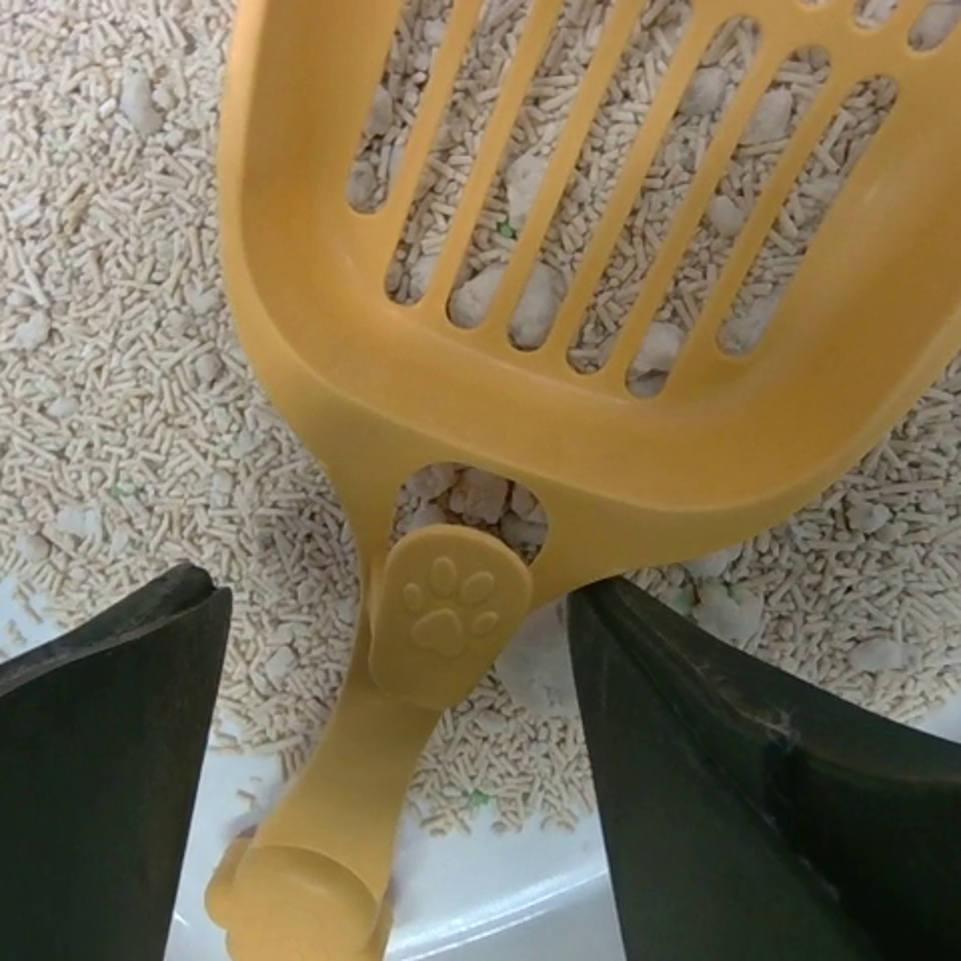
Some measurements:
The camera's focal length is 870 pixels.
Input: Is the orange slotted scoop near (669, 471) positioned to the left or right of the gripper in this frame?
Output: right
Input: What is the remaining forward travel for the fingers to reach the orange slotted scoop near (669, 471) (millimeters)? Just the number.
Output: 5
